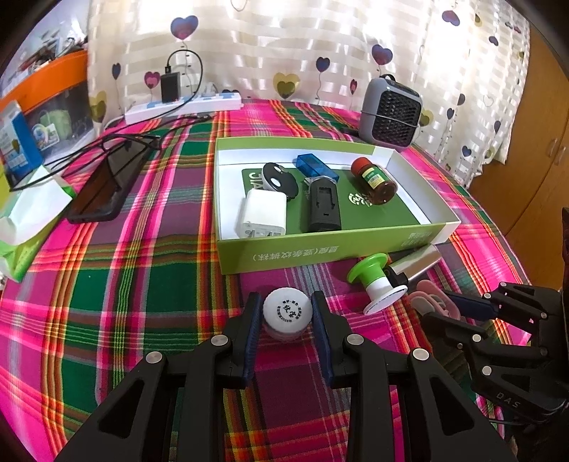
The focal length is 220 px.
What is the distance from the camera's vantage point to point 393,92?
0.270 metres

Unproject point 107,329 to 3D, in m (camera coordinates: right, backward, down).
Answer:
(-0.118, -0.103, 0.059)

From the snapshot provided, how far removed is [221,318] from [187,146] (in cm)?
23.6

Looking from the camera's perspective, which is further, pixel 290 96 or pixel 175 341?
pixel 290 96

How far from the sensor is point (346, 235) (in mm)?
141

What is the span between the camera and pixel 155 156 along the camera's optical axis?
23.7cm

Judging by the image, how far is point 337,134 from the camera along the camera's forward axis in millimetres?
340

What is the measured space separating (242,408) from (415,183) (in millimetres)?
293

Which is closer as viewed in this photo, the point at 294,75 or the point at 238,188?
the point at 238,188

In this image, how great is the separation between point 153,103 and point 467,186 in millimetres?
1207

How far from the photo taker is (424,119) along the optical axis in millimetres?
557

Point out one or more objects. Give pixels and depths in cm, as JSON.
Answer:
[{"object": "black holder", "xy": [323, 206], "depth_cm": 17.5}, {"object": "blue stick", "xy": [315, 165], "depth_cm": 22.8}, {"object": "white-capped jar", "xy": [287, 315], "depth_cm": 10.9}, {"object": "plaid cloth", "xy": [125, 284], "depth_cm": 12.6}, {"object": "green box", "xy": [320, 249], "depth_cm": 14.7}, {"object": "brown bottle", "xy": [373, 181], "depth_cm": 20.9}]

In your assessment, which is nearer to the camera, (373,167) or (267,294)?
(267,294)

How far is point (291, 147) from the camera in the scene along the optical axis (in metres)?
0.235

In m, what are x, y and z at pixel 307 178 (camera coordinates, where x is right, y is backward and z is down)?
(0.024, -0.222, -0.066)

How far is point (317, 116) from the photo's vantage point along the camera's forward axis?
43.0 cm

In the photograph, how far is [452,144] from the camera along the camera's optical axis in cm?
67.1

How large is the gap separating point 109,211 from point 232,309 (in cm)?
15.3
